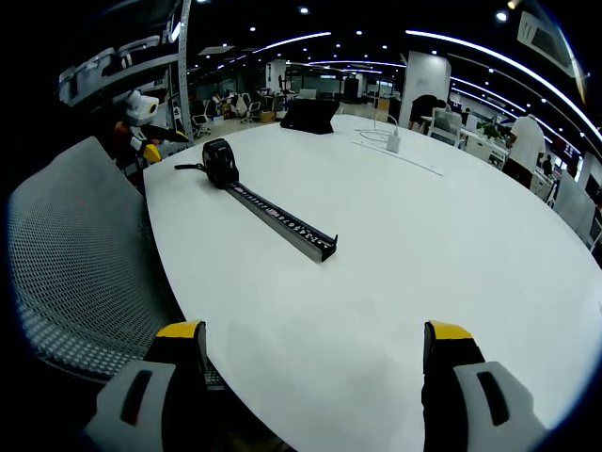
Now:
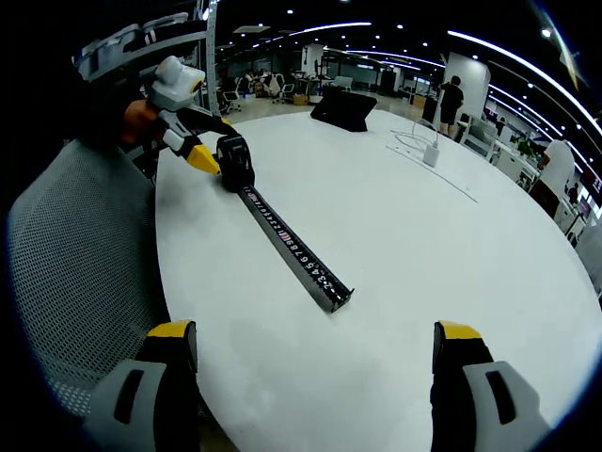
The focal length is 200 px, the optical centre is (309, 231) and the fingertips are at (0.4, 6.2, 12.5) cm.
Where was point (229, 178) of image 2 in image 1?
[215, 176]
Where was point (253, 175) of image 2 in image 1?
[237, 172]
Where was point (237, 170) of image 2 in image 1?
[223, 169]
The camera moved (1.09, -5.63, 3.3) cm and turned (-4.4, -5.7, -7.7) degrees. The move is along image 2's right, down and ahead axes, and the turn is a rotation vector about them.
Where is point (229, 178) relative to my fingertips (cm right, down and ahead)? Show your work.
Match in image 1: (215, 176)
Lens distortion: too large to triangulate
Depth ≈ 30.1 cm
Right of the camera ≈ -12.9 cm
Down from the camera ≈ -8.6 cm
From the fingertips = (right, down, depth) - fingertips = (-12.9, -8.6, 30.1) - (0.4, 6.2, 12.5) = (-13.3, -14.8, 17.6) cm
Would the fingertips close on that exact spot? no
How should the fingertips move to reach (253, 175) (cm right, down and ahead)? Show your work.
Match in image 1: (237, 172)
Lens distortion: too large to triangulate
Depth ≈ 31.3 cm
Right of the camera ≈ -9.2 cm
Down from the camera ≈ -9.2 cm
From the fingertips = (right, down, depth) - fingertips = (-9.2, -9.2, 31.3) - (0.4, 6.2, 12.5) = (-9.6, -15.4, 18.8) cm
Would the fingertips close on that exact spot? no
